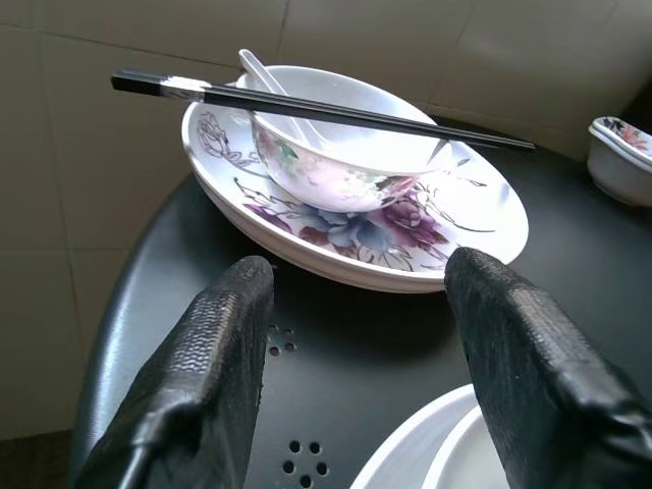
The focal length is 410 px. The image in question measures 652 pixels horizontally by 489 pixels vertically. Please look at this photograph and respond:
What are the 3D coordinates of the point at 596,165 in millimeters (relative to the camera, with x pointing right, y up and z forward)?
(303, 86, 458)

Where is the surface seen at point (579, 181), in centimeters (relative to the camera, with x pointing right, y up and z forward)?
(29.2, 7.0, 47.2)

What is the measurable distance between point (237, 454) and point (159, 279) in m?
0.131

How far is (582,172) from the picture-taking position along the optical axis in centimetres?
50.3

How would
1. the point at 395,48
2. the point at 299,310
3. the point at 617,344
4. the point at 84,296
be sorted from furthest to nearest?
the point at 84,296 > the point at 395,48 > the point at 617,344 > the point at 299,310

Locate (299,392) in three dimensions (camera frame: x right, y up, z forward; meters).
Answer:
(-0.011, -0.059, 0.160)

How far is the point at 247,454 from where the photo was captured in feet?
0.247

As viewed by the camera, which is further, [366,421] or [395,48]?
[395,48]

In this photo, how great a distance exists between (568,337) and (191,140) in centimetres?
19.4

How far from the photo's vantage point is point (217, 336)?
65mm

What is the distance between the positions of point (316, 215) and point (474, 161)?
0.453 ft

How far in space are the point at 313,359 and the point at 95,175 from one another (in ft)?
1.133

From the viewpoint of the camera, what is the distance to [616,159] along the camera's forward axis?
43.2cm

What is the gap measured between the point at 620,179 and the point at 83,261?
60.9 cm

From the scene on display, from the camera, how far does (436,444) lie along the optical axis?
0.127 meters

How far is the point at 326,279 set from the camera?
8.24 inches

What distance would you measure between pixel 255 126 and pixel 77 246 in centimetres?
35.3

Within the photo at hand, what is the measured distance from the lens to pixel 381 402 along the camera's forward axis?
0.167 m

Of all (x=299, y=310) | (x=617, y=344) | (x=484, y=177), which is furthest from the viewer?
(x=484, y=177)

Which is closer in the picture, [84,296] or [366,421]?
[366,421]

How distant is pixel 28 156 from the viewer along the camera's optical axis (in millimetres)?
377

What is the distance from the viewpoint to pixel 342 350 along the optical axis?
18.2 centimetres
